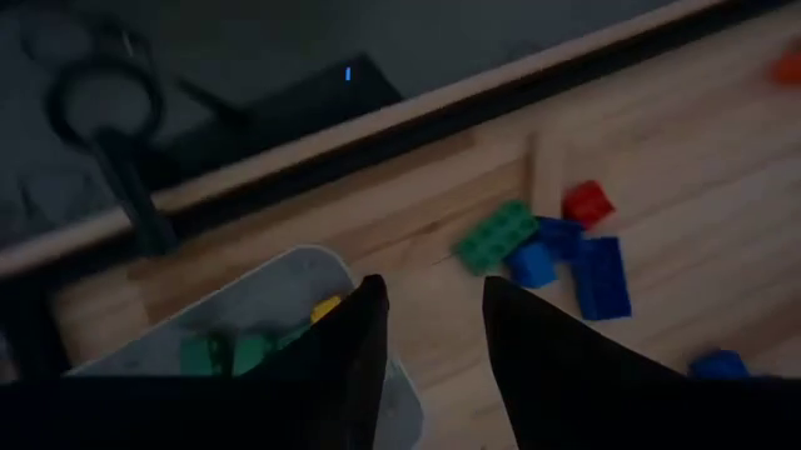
[INFO] gripper advance needed to reach the square blue brick at (x=530, y=263) (mm): 179
[INFO] the square blue brick at (x=530, y=263) offset from gripper (L/R) (mm): right 84
[INFO] L/R offset from the fingertips to the green brick at (x=496, y=236) (mm): right 61
[INFO] remaining stroke from the gripper tips to the green brick at (x=496, y=236) (mm): 196
